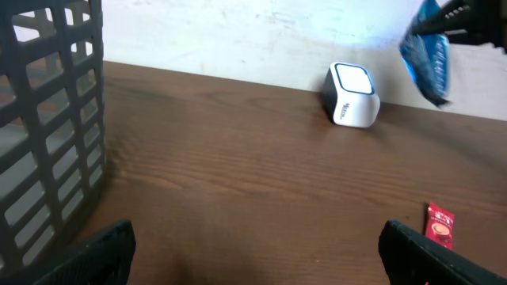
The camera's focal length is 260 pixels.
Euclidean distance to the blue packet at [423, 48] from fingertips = 37 cm
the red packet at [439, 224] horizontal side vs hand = right
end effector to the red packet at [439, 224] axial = 18 cm
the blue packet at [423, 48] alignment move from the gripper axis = 22 cm to the right, then 4 cm up
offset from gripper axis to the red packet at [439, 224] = 24 cm to the right, then 17 cm down
